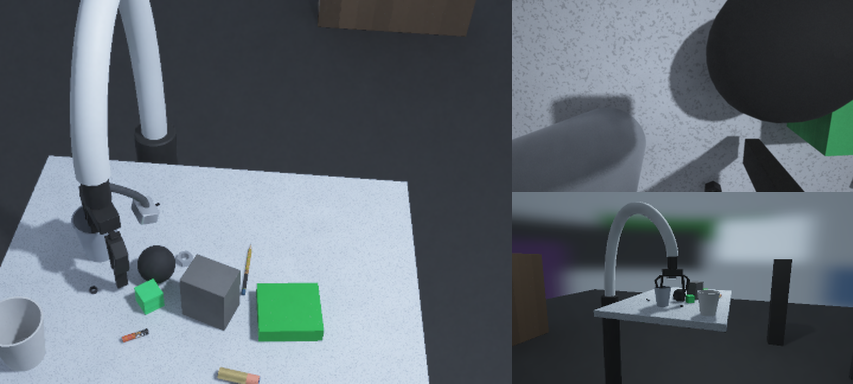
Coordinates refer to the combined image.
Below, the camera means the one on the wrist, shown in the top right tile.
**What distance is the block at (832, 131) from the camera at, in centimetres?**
About 8.5 centimetres.

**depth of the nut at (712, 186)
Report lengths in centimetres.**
The camera is 13.3 centimetres from the nut at (712, 186).

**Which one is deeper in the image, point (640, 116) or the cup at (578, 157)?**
Point (640, 116) is further.

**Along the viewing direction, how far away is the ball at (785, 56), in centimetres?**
The ball at (785, 56) sits about 4.9 centimetres away.

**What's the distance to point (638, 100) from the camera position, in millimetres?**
122 millimetres or so.

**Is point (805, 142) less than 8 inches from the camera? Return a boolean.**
true

